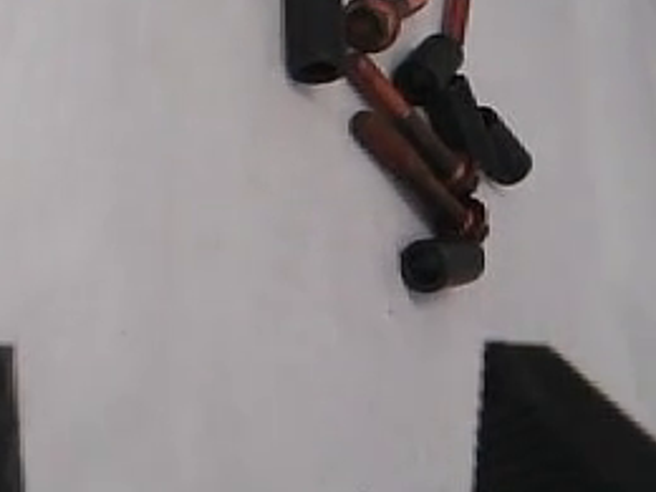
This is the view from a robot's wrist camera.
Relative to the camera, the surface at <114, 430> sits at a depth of 0.266 m.
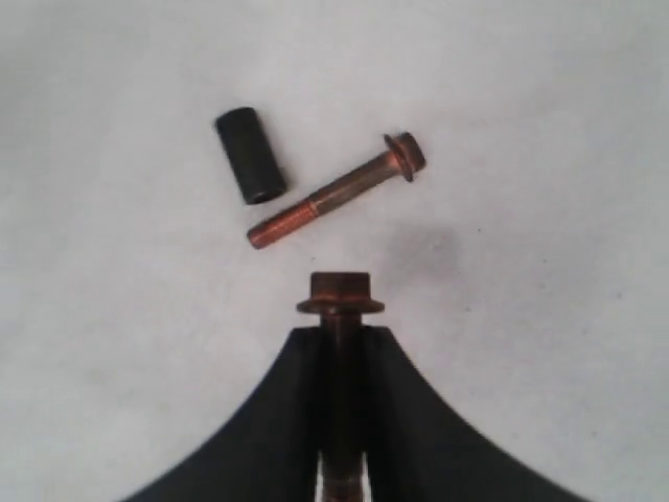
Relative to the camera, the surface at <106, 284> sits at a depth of 0.220 m.
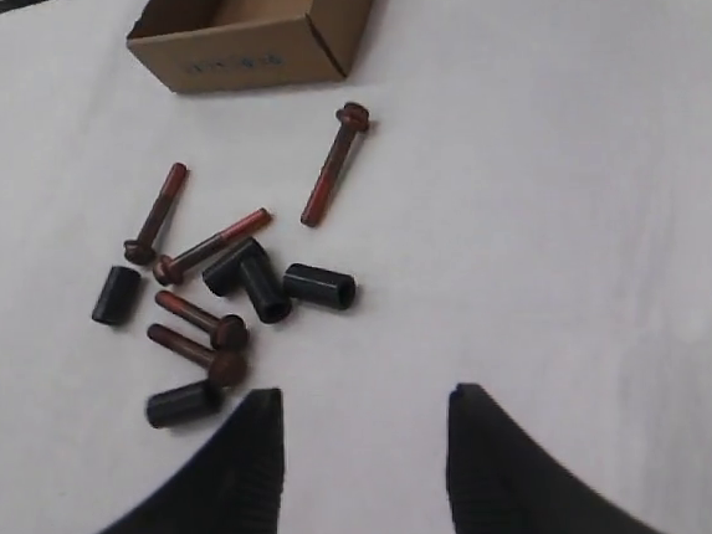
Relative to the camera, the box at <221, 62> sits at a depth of 0.366 m.
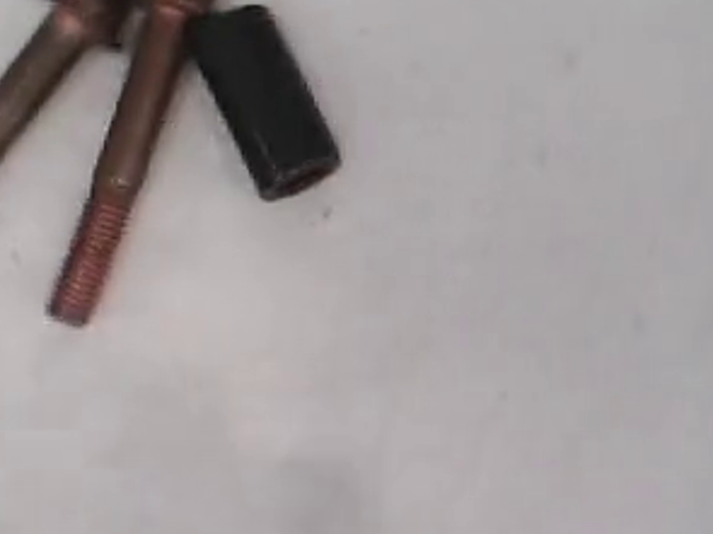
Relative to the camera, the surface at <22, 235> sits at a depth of 0.229 m.
